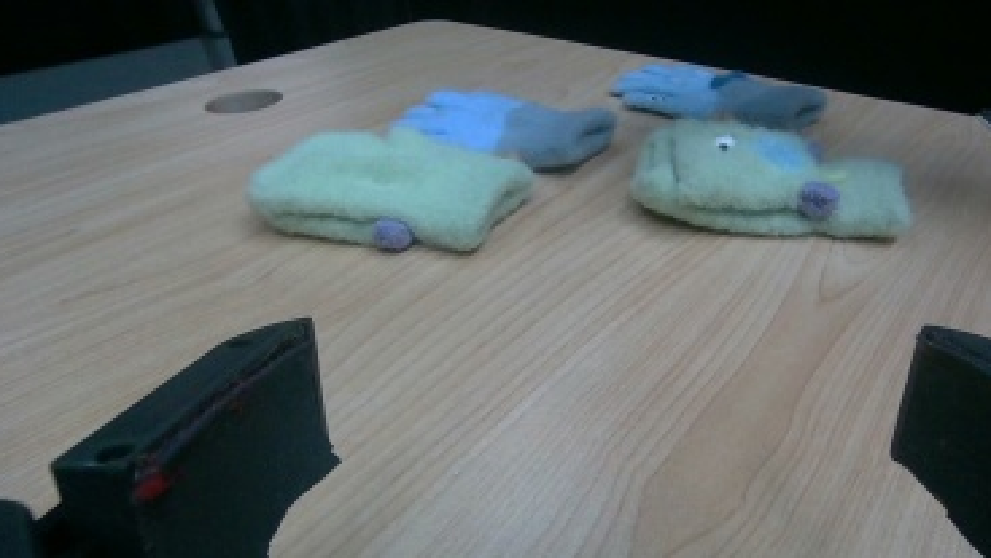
Question: what depth is the fuzzy green glove at pixel [731, 176] at
Give it in mm.
Answer: 241 mm

Question: Whats the length of the fuzzy green glove at pixel [731, 176]
Give it in mm.
Answer: 112 mm

